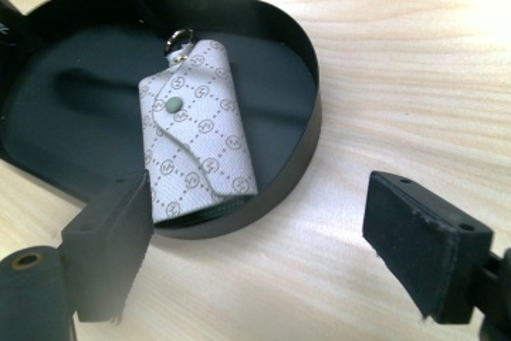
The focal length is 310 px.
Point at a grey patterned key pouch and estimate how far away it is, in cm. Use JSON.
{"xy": [199, 165], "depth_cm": 16.3}
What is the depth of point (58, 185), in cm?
21.5
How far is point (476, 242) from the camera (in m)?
0.064
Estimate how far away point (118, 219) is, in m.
0.074
